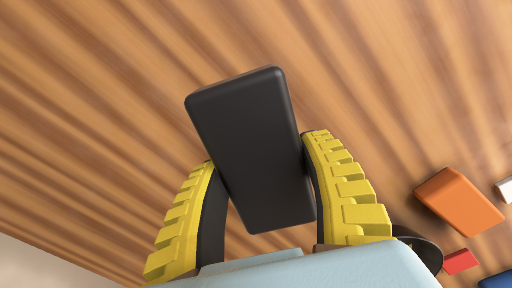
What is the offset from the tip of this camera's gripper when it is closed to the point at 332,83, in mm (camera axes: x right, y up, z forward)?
(84, 86, 81)

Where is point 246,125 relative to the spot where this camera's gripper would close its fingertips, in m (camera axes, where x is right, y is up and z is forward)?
(-0.011, 0.026, -0.030)

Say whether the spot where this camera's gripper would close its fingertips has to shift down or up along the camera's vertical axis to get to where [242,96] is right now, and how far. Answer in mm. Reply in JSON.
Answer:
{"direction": "up", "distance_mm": 41}

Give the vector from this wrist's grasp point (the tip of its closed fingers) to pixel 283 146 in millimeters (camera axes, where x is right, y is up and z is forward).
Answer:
(12, 14, -24)

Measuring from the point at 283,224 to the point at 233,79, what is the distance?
112mm

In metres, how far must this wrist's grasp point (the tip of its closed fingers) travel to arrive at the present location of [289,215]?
0.043

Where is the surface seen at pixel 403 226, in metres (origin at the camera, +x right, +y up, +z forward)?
(0.248, -0.139, 0.317)

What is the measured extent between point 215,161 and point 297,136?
54 mm

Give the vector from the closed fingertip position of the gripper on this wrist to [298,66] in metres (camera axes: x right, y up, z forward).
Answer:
(0.043, 0.103, 0.073)

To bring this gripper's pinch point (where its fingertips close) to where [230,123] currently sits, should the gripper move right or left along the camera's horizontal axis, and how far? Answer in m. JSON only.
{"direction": "left", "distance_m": 0.020}

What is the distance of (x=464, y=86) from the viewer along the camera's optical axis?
8.70 inches

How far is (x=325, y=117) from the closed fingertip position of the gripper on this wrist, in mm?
138

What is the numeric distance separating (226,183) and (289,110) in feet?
0.210

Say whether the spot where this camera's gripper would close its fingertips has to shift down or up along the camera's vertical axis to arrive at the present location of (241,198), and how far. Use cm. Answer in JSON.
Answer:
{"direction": "down", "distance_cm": 2.3}

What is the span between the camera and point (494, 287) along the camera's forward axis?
14.72 inches

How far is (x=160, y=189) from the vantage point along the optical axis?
0.957 feet

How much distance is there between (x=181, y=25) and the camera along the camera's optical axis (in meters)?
0.195

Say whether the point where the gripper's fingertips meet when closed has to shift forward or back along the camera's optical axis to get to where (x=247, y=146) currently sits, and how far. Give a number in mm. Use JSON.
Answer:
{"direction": "back", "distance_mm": 24}

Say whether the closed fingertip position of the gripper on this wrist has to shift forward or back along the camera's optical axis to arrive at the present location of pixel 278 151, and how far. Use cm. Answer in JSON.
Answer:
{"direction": "back", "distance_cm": 2.3}

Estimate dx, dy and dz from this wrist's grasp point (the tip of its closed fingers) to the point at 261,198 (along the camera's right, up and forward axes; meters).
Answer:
(-0.001, -0.023, -0.006)
